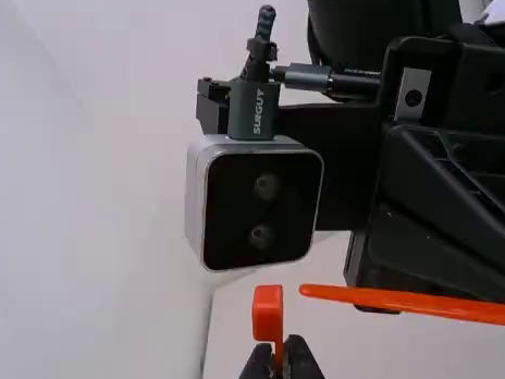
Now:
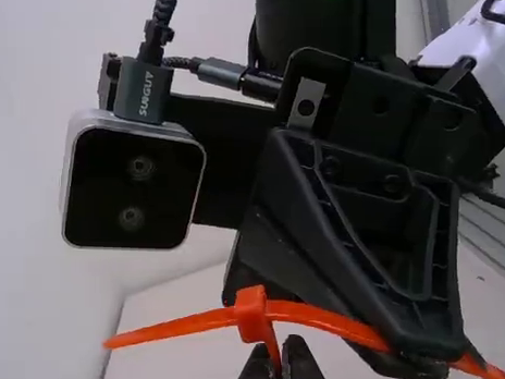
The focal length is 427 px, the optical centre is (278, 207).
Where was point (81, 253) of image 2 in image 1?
[168, 254]
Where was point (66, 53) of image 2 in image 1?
[133, 73]
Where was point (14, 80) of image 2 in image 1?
[92, 104]
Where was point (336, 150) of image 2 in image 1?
moved
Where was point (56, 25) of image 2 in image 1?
[120, 48]
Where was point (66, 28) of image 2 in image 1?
[130, 50]
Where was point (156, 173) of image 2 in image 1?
moved
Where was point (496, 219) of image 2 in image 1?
out of view
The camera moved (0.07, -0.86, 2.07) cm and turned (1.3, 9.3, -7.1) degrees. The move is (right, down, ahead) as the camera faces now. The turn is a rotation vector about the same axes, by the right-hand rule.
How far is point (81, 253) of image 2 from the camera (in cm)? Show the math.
Same point in image 1: (168, 254)
Lens distortion: small
Corrected for the turn = (168, 254) rotated by (-1.3, -9.3, 7.1) degrees = (84, 248)
Parallax in y = 248 - 253 = -5 px, too small to triangulate
Depth by eye ≈ 84.7 cm
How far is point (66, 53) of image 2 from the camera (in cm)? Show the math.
Same point in image 1: (133, 73)
Lens distortion: small
Corrected for the turn = (133, 73) rotated by (-1.3, -9.3, 7.1) degrees = (71, 52)
Parallax in x = 71 - 66 = 5 px, too small to triangulate
Depth by eye ≈ 76.1 cm
